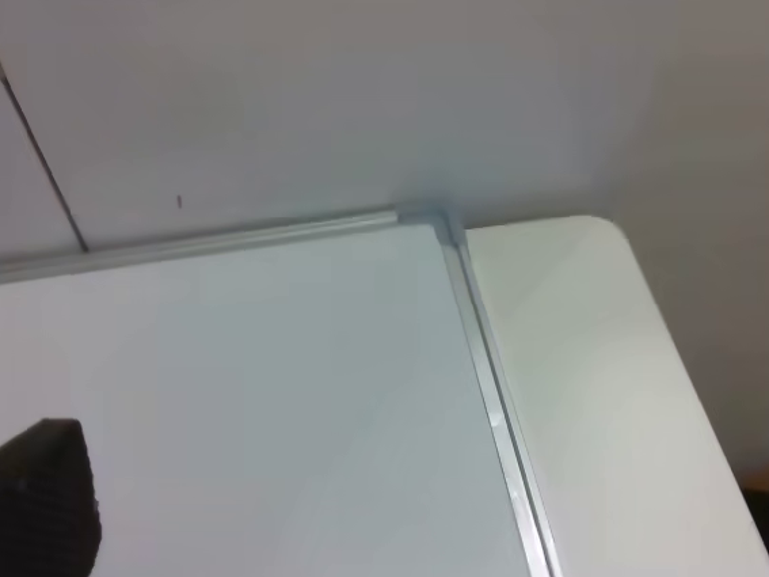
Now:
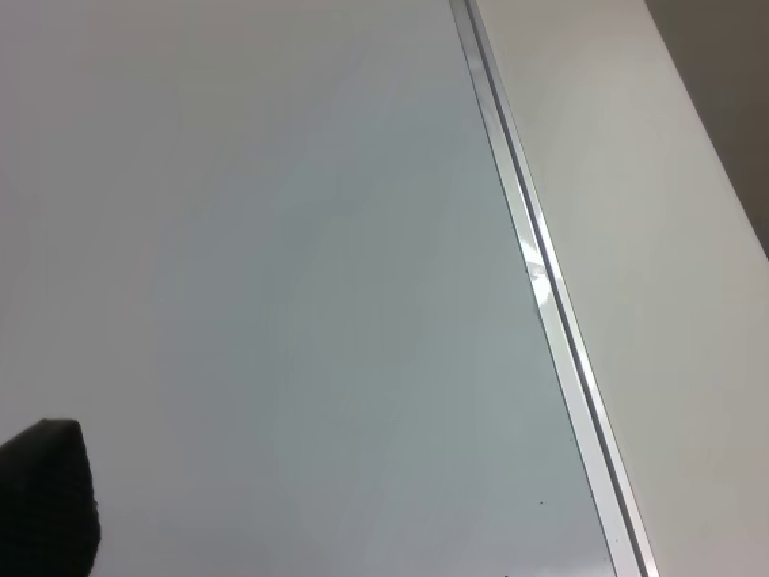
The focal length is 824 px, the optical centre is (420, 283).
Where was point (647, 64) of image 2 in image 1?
[659, 382]
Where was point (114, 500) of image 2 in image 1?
out of view
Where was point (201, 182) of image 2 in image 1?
[189, 576]
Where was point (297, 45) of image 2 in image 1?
[291, 374]
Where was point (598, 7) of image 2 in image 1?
[602, 307]
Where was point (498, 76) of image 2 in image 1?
[504, 407]
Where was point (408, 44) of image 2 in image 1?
[408, 366]
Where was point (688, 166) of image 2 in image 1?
[714, 523]
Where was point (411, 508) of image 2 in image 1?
out of view
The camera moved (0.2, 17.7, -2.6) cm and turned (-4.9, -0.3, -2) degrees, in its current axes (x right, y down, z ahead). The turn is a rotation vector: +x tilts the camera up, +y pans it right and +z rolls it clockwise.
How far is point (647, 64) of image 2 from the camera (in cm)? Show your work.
In image 1: (659, 382)
Lens distortion: small
Corrected for the turn = (659, 382) rotated by (4.9, 0.3, 2) degrees = (660, 319)
Shift in y = 319 - 64 = 255 px
Pixels from centre = 319 - 283 = 36 px
Depth = (focal length * move down - pixels from centre * move ahead) / shift = (824 * 17.7 - 36 * (-2.6)) / 255 = (14584.8 - (-93.6)) / 255 = 14678.4 / 255 = 57.6 cm
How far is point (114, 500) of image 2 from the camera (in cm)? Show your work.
In image 1: out of view, so can't triangulate
Estimated depth: about 37.8 cm
